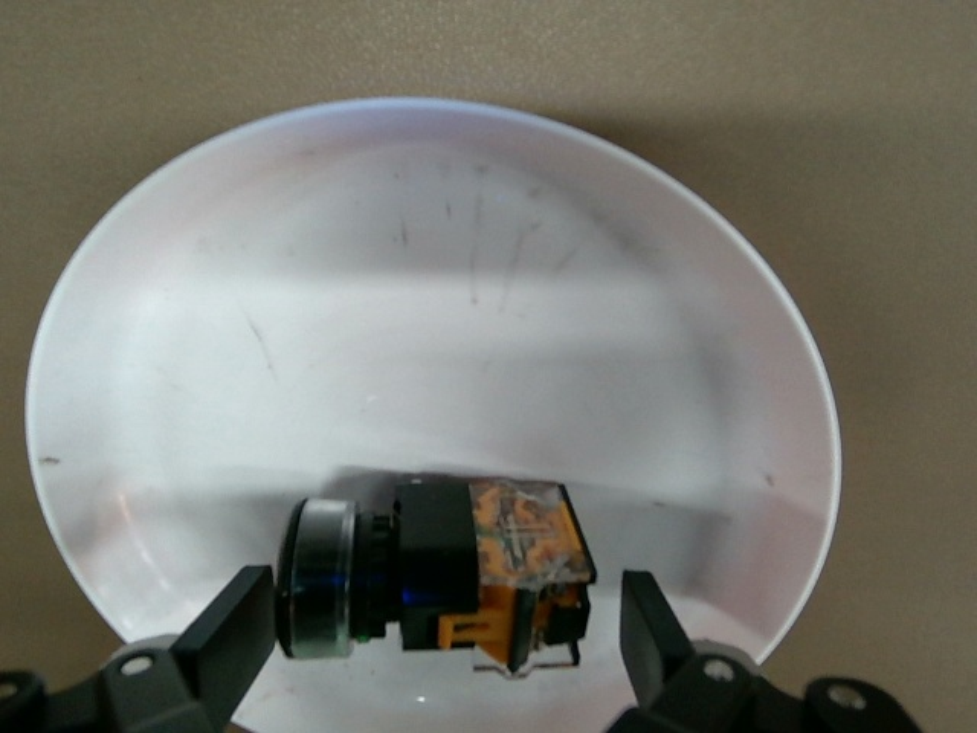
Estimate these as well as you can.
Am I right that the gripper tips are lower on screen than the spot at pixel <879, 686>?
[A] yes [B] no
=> [B]
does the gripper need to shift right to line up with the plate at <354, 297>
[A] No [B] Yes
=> [A]
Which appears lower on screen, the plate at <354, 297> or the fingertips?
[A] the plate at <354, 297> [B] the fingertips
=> [B]
